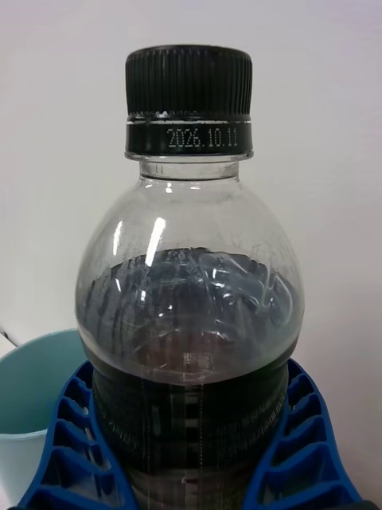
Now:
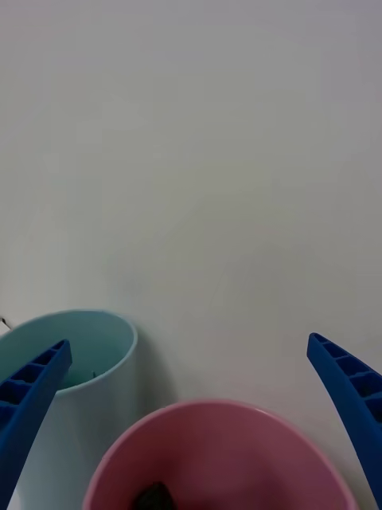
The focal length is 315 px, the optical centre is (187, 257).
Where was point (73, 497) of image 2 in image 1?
out of view
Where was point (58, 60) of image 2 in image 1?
[23, 63]
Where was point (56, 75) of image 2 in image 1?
[22, 80]
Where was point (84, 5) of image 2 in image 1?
out of view
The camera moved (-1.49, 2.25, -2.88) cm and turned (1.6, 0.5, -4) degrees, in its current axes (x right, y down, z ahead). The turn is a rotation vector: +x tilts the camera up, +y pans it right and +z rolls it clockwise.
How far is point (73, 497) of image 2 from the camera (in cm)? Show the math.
Same point in image 1: out of view, so can't triangulate
Depth by eye ~ 32.8 cm
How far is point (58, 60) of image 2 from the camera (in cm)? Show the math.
Same point in image 1: (23, 63)
Lens distortion: too large to triangulate
Depth by eye ~ 39.6 cm
